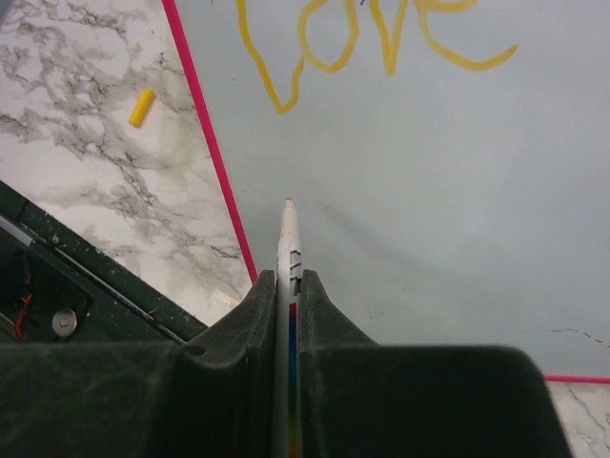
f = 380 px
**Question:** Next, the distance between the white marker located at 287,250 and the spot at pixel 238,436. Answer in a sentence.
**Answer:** A straight line from the white marker located at 287,250 to the spot at pixel 238,436 would be 91 millimeters long.

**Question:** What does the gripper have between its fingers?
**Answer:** A white marker or pen

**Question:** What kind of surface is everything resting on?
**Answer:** It is a white surface with grey marble-like veining.

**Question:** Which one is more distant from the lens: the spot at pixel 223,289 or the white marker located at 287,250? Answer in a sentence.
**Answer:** Given the spot at pixel 223,289 and the white marker located at 287,250, the farther one from the lens is the spot at pixel 223,289.

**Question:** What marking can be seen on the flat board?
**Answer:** There are loopy, handwritten yellow lines near the top of it.

